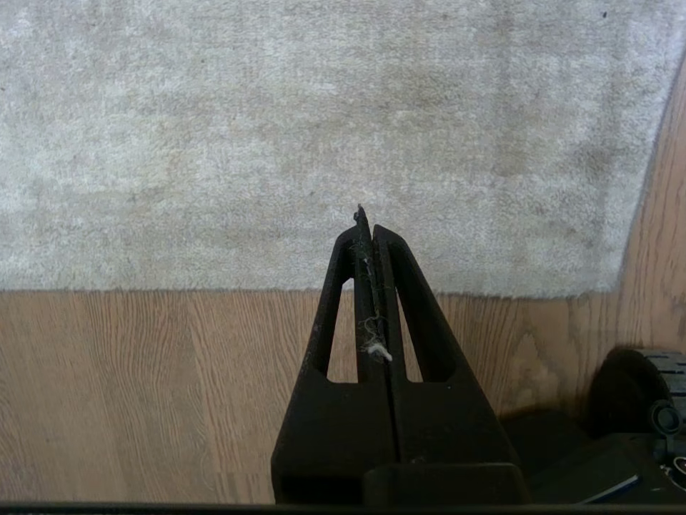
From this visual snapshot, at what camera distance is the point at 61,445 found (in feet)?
2.04

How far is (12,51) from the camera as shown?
433 mm

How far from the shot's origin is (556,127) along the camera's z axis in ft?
1.45

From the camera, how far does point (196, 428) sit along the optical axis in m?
0.60

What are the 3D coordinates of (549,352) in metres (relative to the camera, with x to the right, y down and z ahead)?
(0.245, 0.112, 0.551)

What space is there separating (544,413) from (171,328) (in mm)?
461

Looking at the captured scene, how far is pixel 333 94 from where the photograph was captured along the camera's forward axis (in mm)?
439

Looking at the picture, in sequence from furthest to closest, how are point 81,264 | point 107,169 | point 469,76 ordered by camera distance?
point 81,264
point 107,169
point 469,76

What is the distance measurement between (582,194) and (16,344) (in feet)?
2.23

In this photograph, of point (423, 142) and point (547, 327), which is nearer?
point (423, 142)

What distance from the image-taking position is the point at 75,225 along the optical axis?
0.50m

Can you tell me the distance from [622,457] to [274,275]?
0.36 meters

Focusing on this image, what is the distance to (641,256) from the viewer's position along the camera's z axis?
1.665ft

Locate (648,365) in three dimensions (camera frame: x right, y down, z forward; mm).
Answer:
(312, 110, 475)

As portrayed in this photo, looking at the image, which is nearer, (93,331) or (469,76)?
(469,76)

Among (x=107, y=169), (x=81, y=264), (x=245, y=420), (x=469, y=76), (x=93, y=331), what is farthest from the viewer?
(x=245, y=420)

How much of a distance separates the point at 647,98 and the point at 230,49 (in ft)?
1.27

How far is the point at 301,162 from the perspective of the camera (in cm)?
46.3

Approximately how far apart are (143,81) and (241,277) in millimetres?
218

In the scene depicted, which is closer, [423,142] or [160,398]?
[423,142]

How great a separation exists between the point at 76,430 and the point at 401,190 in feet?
1.76

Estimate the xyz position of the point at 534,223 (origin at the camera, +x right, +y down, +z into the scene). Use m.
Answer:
(0.194, -0.034, 0.472)

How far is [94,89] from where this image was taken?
0.45 meters
